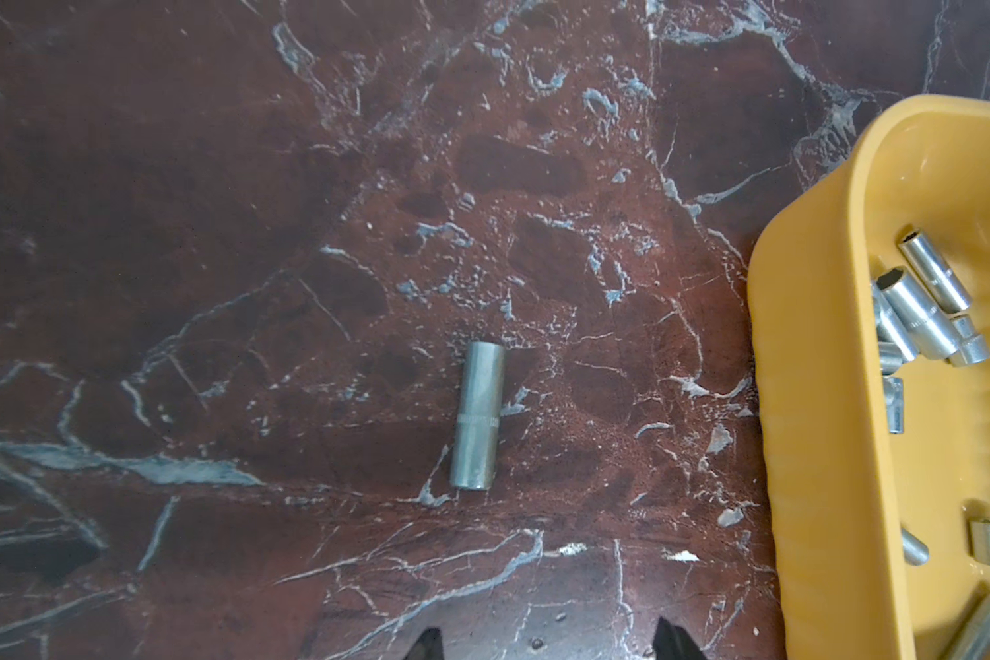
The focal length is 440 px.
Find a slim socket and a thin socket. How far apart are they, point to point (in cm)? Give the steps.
Slim socket: at (982, 628), depth ≈ 21.7 cm
Thin socket: at (933, 270), depth ≈ 22.5 cm
Offset across the image ≈ 16.8 cm
Depth offset = 22.5 - 21.7 = 0.8 cm
Distance = sqrt(offset across the image^2 + depth offset^2) = sqrt(16.8^2 + 0.8^2) = 16.8 cm
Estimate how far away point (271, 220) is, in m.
0.15
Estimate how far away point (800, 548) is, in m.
0.18
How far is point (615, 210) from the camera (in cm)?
18.9
